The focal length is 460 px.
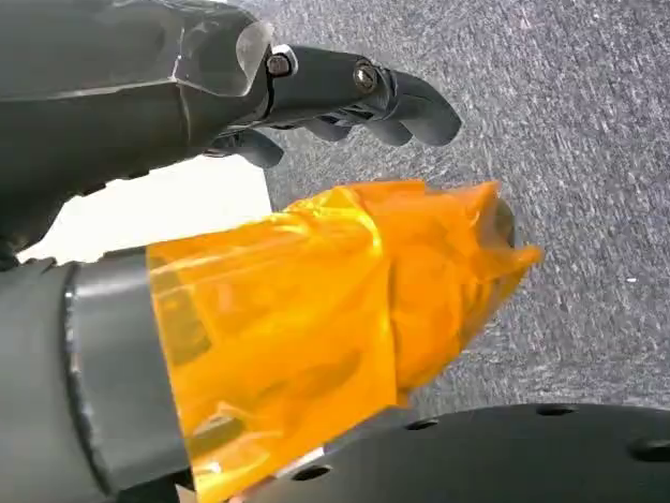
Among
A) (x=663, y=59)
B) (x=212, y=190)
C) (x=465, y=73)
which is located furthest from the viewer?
(x=212, y=190)

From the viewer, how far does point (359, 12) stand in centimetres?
78.5

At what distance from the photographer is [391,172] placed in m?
0.753

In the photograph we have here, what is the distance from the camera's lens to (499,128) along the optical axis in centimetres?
59.3

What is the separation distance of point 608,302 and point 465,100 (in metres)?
0.319

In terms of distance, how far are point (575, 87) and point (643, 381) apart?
0.330 metres

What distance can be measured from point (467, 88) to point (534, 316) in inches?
12.50

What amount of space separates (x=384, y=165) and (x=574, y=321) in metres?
0.378

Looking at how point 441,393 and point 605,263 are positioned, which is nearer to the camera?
point 605,263

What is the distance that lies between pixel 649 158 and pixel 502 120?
0.181 m

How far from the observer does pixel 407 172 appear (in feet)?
2.376

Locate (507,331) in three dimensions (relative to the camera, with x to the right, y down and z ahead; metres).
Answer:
(0.227, 0.106, 0.602)

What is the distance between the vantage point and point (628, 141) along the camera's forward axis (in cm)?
47.4

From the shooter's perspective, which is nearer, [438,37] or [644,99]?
[644,99]

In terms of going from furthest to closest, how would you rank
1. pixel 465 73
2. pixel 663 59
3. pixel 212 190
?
pixel 212 190, pixel 465 73, pixel 663 59

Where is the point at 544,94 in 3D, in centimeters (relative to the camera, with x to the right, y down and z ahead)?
(24.8, -18.6, 54.1)

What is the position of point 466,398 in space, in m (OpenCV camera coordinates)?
(0.191, 0.213, 0.661)

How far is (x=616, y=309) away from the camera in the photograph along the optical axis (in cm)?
49.5

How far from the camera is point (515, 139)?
22.66 inches

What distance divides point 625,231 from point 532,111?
0.180 m

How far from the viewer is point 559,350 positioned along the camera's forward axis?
550 millimetres

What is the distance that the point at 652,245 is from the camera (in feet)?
1.518
